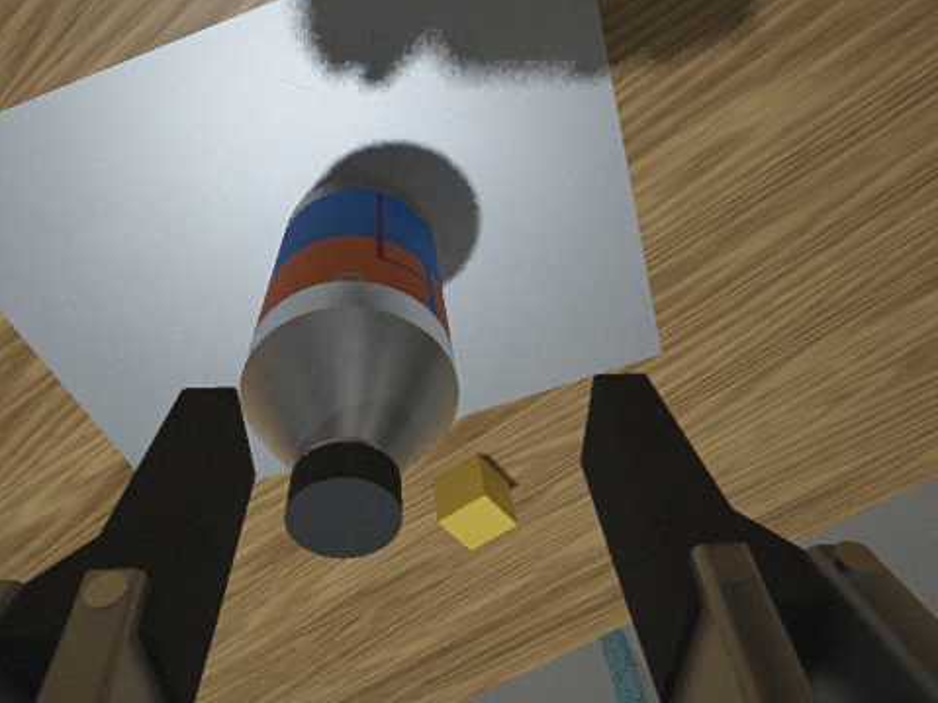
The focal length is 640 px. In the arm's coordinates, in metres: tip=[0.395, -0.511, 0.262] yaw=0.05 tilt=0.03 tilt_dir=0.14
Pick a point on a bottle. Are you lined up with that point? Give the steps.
Bottle: at (351, 363)
Spot straight below the gripper: (395, 134)
Gap right in the image ≈ -0.016 m
Gap up in the image ≈ -0.028 m
Image right, in the arm's axes = (cos(yaw), sin(yaw)) = (cos(0.05), sin(0.05)) = (0.999, 0.050)
Image up, in the arm's axes = (-sin(yaw), cos(yaw)) = (-0.050, 0.999)
Move = gap right × image right + gap up × image up = -0.016 × (0.999, 0.050) + (-0.028) × (-0.050, 0.999) = (-0.015, -0.029) m
Goal = tip + move = (0.395, -0.511) + (-0.015, -0.029) = (0.380, -0.540) m
Distance to move = √((-0.015)² + (-0.029)²) = 0.033 m
Lined up (within 0.02 m)? 0.033 ≥ 0.02, so no
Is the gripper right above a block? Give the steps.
Block: at (474, 502)
Spot straight below the gripper: (395, 134)
Gap right in the image ≈ 0.034 m
Gap up in the image ≈ -0.191 m
Image right, in the arm's axes = (cos(yaw), sin(yaw)) = (cos(0.05), sin(0.05)) = (0.999, 0.050)
Image up, in the arm's axes = (-sin(yaw), cos(yaw)) = (-0.050, 0.999)
Move = gap right × image right + gap up × image up = 0.034 × (0.999, 0.050) + (-0.191) × (-0.050, 0.999) = (0.044, -0.189) m
Goal = tip + move = (0.395, -0.511) + (0.044, -0.189) = (0.439, -0.700) m
Distance to move = √(0.044² + (-0.189)²) = 0.194 m
Lined up (within 0.02 m)? 0.194 ≥ 0.02, so no
